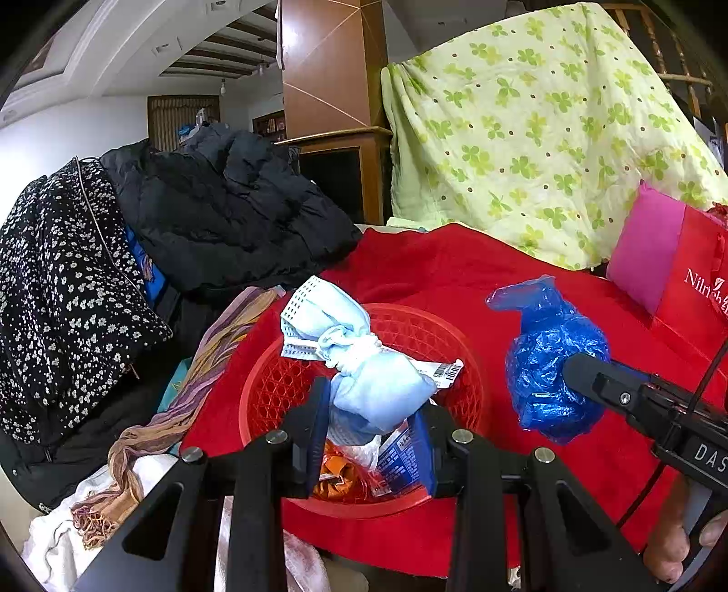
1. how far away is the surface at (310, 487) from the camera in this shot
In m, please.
Its depth is about 0.068 m.
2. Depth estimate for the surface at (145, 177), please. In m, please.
The camera is 0.349 m from the surface at (145, 177).
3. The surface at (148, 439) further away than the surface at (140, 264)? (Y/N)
N
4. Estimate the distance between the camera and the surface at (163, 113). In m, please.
I'd estimate 2.627 m.
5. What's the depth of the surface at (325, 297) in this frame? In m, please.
0.128 m.
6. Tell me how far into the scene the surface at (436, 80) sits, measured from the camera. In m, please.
0.841 m.
